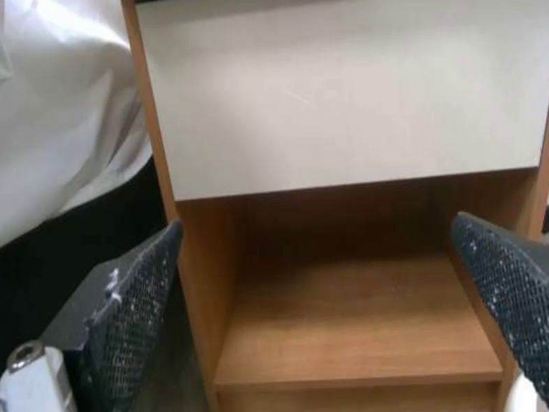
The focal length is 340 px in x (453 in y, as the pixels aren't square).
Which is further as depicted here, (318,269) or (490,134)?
(318,269)

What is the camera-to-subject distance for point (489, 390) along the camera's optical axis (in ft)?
1.454

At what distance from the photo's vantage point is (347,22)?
11.51 inches

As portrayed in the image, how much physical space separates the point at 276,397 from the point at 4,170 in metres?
0.379

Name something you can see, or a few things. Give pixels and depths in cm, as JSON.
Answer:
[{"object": "table", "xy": [345, 155], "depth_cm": 33.5}]

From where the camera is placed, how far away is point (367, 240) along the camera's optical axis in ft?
2.117

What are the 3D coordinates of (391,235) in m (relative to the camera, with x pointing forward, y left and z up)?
(0.643, -0.230, -0.043)

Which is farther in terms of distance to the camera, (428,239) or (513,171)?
(428,239)

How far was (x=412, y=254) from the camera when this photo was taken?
598 millimetres

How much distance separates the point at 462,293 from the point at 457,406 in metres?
0.128

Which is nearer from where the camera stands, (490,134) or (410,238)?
(490,134)

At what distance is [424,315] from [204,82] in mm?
404

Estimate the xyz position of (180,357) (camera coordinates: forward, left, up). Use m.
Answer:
(0.590, 0.161, -0.197)

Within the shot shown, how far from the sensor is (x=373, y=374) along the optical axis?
1.461 ft

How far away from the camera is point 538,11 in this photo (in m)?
0.271

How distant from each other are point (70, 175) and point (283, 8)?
22.3 cm

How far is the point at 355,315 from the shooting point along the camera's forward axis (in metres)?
0.522

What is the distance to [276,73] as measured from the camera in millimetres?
314
